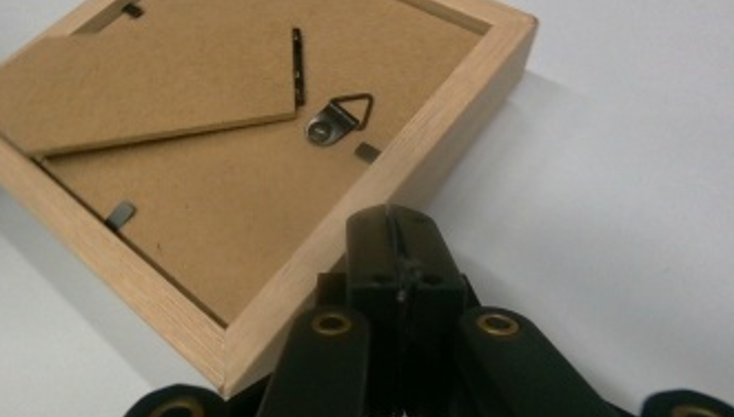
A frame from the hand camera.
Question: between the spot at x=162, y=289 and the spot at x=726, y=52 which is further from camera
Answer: spot at x=726, y=52

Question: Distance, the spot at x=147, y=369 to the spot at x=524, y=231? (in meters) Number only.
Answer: 0.107

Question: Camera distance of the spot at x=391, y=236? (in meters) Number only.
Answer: 0.083

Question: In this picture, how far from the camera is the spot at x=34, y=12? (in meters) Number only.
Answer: 0.196

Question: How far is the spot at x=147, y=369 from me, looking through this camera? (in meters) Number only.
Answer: 0.120

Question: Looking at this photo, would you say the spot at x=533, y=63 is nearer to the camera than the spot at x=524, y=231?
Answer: no

